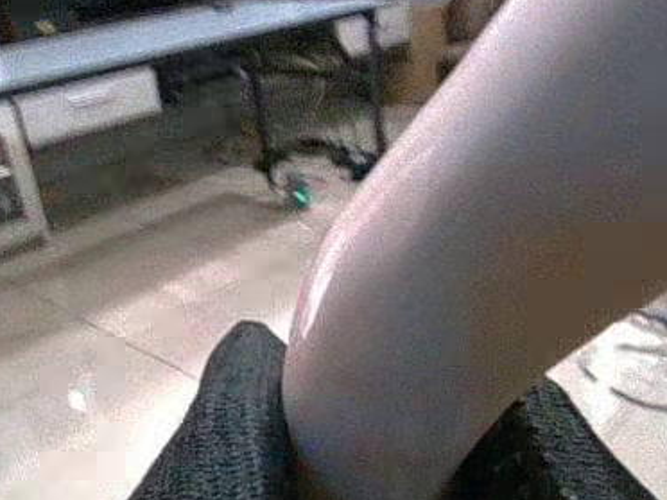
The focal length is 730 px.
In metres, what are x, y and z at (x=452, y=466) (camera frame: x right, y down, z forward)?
(0.011, 0.020, 0.068)

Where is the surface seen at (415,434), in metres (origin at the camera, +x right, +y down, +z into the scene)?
(0.007, 0.017, 0.065)

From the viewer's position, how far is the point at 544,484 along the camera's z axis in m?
0.063

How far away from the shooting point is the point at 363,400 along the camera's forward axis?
65mm

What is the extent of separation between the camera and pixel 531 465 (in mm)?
65

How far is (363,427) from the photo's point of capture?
6.6cm

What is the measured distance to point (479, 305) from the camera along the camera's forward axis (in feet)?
0.195

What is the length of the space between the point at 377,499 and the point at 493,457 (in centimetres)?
1.2

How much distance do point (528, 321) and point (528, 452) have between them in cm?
1.4

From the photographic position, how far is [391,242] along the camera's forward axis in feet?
0.205

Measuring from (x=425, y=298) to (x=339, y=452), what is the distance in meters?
0.017

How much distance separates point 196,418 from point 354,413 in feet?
0.048

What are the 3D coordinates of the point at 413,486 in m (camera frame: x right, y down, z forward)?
(0.008, 0.022, 0.068)

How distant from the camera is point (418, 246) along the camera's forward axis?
0.061 metres

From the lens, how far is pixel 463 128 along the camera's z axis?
62 mm

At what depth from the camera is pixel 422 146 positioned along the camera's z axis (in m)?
0.065

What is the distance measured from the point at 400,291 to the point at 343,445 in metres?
0.016

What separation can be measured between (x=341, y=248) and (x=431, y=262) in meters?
0.010
